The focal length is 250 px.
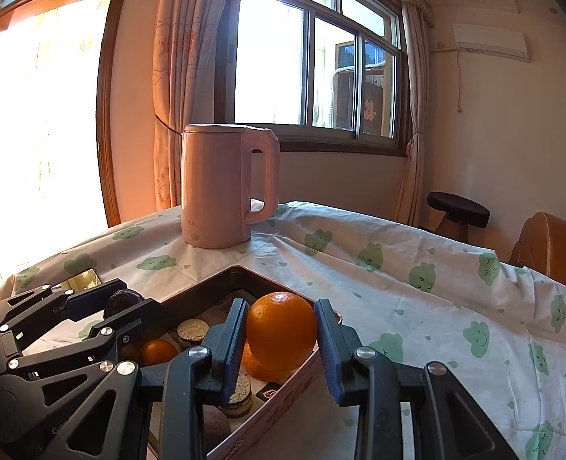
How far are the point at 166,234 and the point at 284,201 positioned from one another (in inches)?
40.87

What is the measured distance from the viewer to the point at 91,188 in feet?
2.711

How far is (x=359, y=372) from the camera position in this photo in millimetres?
68

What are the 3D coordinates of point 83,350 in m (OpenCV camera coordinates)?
(-0.096, 0.056, 0.076)

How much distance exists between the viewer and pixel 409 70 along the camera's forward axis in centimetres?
165.7

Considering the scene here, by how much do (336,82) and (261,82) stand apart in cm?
63.8

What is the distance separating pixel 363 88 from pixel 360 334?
73.89 inches

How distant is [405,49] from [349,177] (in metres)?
1.507

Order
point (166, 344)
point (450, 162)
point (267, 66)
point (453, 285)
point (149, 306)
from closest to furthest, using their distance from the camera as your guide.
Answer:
point (149, 306) → point (166, 344) → point (453, 285) → point (267, 66) → point (450, 162)

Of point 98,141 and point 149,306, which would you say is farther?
point 98,141

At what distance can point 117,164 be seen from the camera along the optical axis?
85.0cm

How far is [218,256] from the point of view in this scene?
40.2 cm

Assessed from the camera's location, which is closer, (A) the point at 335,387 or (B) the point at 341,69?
(A) the point at 335,387

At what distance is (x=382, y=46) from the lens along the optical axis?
1546mm

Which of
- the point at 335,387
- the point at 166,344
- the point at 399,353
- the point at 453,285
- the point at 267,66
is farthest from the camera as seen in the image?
the point at 267,66

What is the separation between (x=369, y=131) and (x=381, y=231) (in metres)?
1.786

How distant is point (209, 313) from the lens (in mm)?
270

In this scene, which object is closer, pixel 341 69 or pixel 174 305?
pixel 174 305

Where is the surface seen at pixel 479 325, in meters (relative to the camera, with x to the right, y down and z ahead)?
(0.276, 0.128, 0.237)

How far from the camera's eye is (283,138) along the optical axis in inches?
51.84

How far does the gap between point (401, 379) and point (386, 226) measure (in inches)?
14.50

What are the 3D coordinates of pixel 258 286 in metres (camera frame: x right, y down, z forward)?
(-0.029, 0.068, 0.284)

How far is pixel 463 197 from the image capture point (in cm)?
193.7
